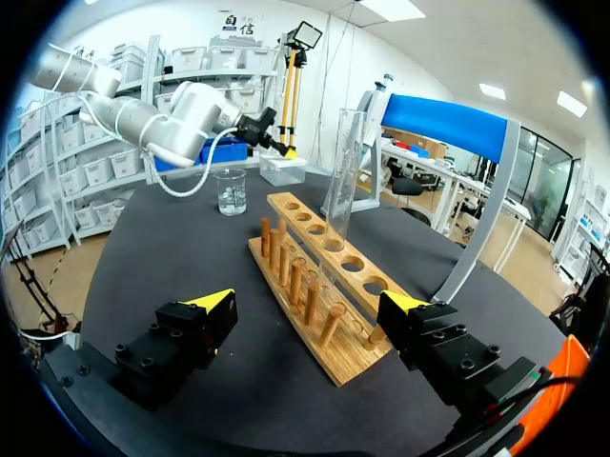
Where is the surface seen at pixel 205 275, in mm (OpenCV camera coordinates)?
(-144, 74, 247)

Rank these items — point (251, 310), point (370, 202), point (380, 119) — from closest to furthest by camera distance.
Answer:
point (251, 310) < point (380, 119) < point (370, 202)

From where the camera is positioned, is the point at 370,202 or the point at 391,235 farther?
the point at 370,202

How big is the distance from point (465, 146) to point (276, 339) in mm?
330

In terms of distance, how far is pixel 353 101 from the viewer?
254.5 centimetres

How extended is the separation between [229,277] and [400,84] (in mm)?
4075

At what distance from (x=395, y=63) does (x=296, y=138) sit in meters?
2.436

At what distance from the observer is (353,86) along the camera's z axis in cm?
240.8

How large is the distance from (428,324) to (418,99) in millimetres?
327

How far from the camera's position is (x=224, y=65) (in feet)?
3.956

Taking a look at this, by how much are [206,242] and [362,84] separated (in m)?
3.192

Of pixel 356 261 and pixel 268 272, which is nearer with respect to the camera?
pixel 356 261

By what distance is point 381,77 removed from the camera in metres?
2.538

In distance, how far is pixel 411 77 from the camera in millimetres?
2807

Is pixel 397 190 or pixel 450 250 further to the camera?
pixel 397 190

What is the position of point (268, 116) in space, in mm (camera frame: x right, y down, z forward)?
(-105, -273, 461)

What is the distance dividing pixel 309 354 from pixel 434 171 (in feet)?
6.058

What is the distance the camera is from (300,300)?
21.5 centimetres

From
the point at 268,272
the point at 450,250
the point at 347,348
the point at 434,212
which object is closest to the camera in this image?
the point at 347,348

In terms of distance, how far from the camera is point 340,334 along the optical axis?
17.9 cm

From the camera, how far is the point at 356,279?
15.6 cm

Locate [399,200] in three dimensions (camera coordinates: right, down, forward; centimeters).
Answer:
(124.0, -30.1, 254.2)

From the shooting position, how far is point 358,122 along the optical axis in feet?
0.424
